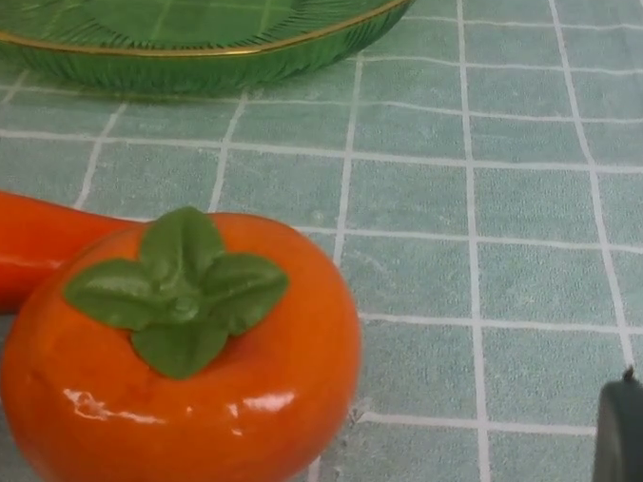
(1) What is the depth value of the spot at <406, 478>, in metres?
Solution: 0.242 metres.
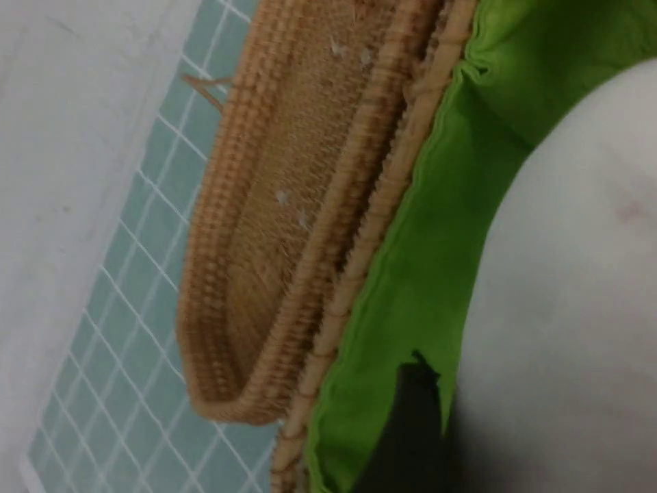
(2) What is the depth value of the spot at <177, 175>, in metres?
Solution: 0.464 metres.
